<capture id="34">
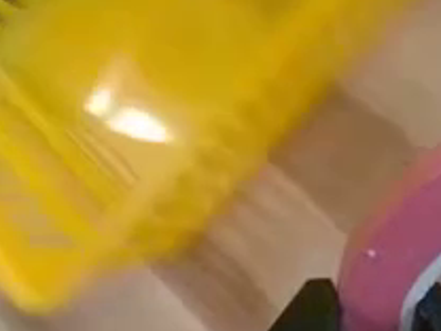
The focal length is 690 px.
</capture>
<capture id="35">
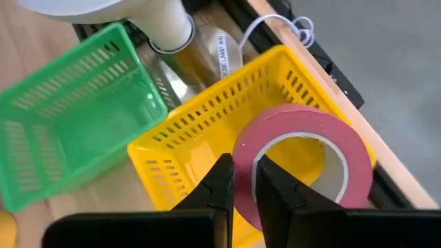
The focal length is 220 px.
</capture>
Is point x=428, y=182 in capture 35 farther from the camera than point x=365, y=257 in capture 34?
yes
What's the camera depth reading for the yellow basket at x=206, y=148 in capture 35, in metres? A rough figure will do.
~0.22 meters
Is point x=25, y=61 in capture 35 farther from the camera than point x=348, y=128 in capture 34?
yes
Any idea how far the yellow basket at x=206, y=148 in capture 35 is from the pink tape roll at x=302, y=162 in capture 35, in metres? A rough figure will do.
~0.09 meters
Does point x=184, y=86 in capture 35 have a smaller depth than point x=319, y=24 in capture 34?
no
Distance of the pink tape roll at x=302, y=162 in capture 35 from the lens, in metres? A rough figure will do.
~0.20 meters
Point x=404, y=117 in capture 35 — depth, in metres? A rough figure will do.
~0.92 meters
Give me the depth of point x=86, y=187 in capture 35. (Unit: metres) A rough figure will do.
~0.23 meters
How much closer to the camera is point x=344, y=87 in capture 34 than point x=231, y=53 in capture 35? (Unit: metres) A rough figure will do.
0.04 meters
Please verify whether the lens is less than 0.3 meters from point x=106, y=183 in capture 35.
yes
